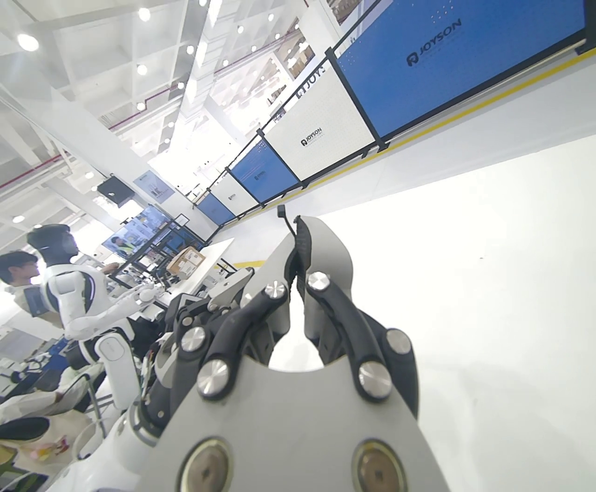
[INFO] the point at (442, 144)-the point at (496, 126) closer to camera: point at (496, 126)
[INFO] est. distance the point at (479, 426) to the point at (442, 144) (m): 2.0
[INFO] the point at (215, 127) to the point at (496, 126) straight line (m): 7.4
[INFO] Distance (the point at (511, 130), the point at (250, 115)) (m): 7.5
[INFO] further back: the point at (511, 130) or the point at (250, 115): point at (250, 115)
